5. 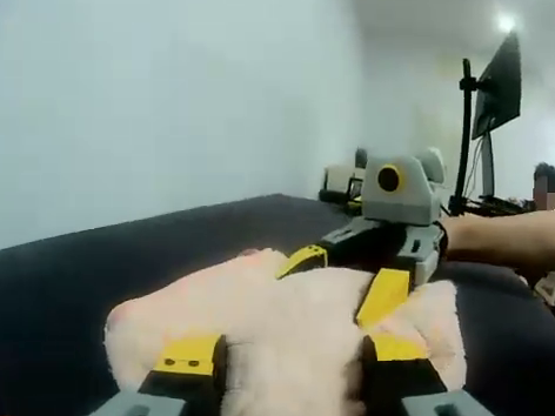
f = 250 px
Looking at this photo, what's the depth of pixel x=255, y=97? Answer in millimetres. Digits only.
676
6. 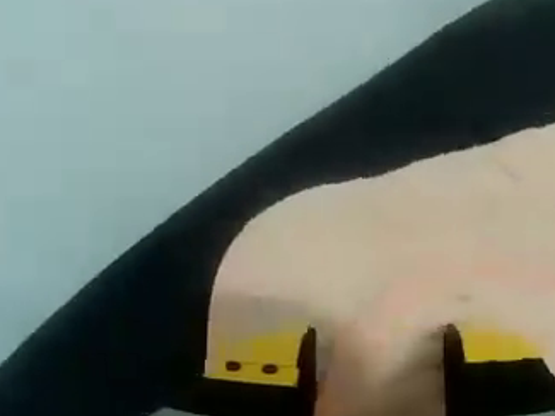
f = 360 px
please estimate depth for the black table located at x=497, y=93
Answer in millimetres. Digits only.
190
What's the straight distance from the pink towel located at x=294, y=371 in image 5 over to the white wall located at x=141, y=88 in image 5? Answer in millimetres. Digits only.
472
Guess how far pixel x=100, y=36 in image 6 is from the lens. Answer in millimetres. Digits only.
157
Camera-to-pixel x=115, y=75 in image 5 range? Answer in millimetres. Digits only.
309
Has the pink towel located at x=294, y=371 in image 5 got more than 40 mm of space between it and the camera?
Yes.
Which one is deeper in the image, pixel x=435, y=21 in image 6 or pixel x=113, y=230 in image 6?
pixel x=435, y=21 in image 6
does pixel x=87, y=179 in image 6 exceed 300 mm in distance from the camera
No.
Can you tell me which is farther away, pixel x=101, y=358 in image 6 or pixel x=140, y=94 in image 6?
pixel x=140, y=94 in image 6
